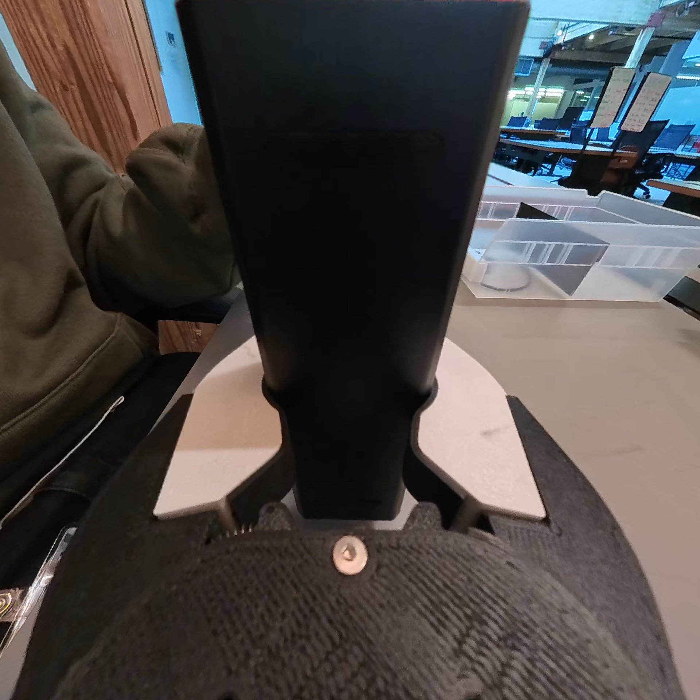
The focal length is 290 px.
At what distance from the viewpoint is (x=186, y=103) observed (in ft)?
13.296

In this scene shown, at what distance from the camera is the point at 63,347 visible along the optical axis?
0.644 feet

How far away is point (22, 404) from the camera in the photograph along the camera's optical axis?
0.163 m

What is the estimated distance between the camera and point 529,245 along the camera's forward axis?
0.336 metres

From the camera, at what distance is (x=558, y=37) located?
15.187ft

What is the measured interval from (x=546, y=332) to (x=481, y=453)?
0.324 m

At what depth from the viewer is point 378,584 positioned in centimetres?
4.7

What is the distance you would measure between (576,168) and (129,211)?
3640mm

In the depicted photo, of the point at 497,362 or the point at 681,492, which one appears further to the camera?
the point at 497,362

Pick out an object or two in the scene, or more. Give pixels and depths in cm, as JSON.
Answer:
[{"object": "worktop", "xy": [568, 378], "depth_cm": 27.1}]

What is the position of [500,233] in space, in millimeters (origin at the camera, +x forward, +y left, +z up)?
(323, -165, 128)

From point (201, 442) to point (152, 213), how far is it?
250 millimetres

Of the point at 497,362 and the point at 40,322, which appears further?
the point at 497,362

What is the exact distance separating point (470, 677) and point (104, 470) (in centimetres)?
25.1

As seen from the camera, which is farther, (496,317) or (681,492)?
(496,317)

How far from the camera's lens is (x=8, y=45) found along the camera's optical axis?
6.836ft

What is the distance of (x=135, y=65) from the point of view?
1.962 ft

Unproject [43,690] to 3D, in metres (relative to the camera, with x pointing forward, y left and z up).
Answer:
(0.040, 0.041, -0.046)
